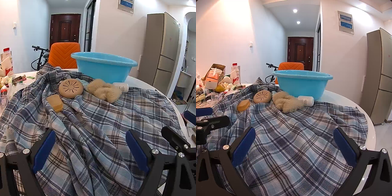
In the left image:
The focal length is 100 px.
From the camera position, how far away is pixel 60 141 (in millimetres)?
146

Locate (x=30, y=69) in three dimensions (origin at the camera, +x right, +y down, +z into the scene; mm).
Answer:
(-1368, -611, 1690)

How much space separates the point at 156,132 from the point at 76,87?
27.6 centimetres

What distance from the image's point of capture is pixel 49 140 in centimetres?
8.6

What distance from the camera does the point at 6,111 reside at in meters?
0.192

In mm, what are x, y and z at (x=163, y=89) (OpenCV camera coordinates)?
(1308, -194, 1728)

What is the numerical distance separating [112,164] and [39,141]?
0.118 meters

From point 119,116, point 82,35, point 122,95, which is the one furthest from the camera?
point 82,35

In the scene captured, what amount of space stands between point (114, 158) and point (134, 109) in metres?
0.182

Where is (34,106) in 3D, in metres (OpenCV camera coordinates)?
(-0.160, 0.021, 0.220)

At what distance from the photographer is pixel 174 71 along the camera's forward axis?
62.39 inches

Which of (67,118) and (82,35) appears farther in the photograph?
(82,35)

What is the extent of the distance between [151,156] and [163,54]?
5.907 ft

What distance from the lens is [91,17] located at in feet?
6.783

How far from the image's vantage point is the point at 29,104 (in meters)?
0.211

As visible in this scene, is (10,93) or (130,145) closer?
(130,145)

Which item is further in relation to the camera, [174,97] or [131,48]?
[174,97]

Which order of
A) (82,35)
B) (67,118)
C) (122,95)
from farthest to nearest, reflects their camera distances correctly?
(82,35), (122,95), (67,118)

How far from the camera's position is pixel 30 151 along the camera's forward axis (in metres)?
0.060

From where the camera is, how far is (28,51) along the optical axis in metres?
1.455

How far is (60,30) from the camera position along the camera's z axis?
3.170m

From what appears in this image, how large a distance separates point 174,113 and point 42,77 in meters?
0.516

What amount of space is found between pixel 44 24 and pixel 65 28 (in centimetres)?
119.3
